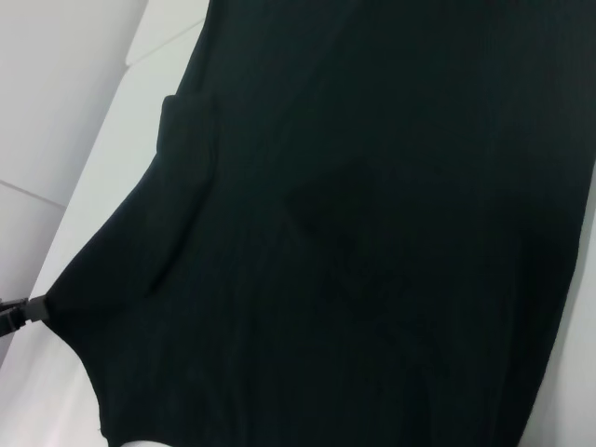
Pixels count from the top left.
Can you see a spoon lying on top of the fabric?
No, there is no spoon on the fabric.
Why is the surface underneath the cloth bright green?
It's white, not green.
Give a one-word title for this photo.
Fabric
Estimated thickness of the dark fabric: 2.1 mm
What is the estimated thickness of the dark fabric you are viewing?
The dark fabric's estimated thickness is 2.1 mm.
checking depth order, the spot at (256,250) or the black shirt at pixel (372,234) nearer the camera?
black shirt at pixel (372,234)
